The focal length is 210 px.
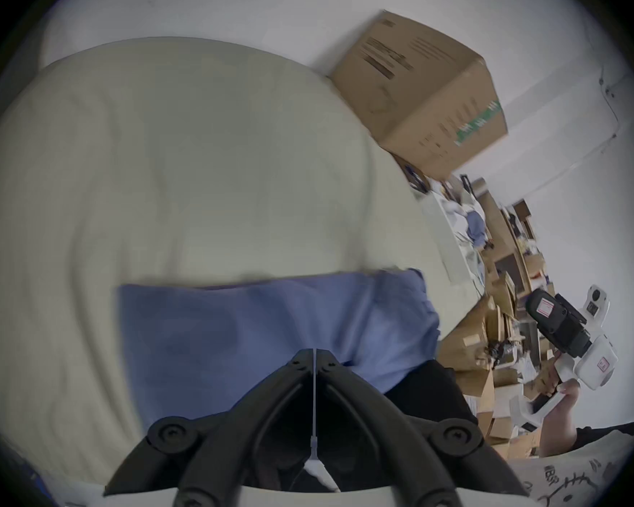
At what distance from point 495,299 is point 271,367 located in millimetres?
1658

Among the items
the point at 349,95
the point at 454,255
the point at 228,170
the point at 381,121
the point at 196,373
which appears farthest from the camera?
the point at 349,95

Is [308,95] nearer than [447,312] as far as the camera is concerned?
No

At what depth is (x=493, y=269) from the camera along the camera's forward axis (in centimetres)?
111.0

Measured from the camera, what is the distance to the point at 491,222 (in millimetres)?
1153

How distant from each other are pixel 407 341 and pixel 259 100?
55.9cm

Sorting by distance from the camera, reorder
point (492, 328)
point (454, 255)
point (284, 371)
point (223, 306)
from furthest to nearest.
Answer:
point (492, 328), point (454, 255), point (223, 306), point (284, 371)

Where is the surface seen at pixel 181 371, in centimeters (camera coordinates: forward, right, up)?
(13.0, -11.5, -9.9)

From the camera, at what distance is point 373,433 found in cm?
4.4

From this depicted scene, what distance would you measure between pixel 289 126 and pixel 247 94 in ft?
0.471

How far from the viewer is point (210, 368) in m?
0.144

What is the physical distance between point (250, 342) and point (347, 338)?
0.360 feet

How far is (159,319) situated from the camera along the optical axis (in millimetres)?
138

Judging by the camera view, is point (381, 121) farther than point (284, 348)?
Yes

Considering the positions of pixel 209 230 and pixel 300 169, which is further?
pixel 300 169

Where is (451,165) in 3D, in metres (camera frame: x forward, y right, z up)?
(0.781, 0.634, 0.425)

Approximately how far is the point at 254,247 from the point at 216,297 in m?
0.073

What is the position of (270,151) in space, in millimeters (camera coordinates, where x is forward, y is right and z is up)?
(310, -76, 171)

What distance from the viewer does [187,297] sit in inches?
6.32

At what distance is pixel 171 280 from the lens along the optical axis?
16.2 cm

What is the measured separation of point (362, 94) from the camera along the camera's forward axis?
2.116 feet

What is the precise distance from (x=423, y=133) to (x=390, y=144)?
0.441ft

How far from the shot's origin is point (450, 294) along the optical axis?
0.462 meters
